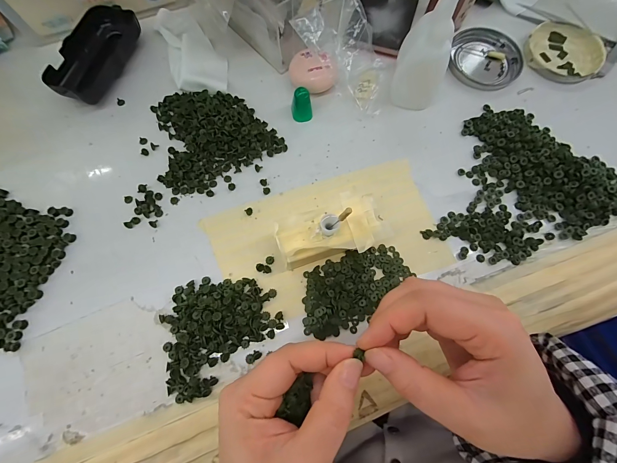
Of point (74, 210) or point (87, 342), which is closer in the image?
point (87, 342)

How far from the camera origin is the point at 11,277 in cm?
23.5

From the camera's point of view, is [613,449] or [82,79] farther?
[82,79]

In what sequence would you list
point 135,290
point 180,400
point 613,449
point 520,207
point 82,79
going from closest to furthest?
point 613,449 → point 180,400 → point 135,290 → point 520,207 → point 82,79

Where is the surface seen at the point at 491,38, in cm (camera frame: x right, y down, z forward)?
(21.0, -22.1, 33.0)

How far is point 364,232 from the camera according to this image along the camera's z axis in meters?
0.224

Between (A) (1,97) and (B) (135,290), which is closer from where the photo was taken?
(B) (135,290)

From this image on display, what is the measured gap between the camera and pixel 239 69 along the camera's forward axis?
0.309 metres

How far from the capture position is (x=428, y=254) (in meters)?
0.256

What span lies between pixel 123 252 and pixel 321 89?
0.241 m

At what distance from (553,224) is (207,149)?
32.9 centimetres

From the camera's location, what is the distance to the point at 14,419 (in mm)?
212

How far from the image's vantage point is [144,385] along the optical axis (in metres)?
0.220

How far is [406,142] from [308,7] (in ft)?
0.504

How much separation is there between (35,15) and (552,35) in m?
0.561

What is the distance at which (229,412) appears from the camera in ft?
0.514

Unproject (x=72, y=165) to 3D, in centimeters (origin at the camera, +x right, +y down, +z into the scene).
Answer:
(-22.3, -6.2, 27.1)

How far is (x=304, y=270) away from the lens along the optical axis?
247mm

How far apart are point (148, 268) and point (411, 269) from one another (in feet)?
0.742

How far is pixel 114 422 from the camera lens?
0.696ft

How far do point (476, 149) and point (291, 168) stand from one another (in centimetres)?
18.5

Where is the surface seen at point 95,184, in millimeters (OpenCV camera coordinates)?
(-197, -44, 265)

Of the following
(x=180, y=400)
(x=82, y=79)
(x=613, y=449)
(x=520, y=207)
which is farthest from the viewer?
(x=82, y=79)
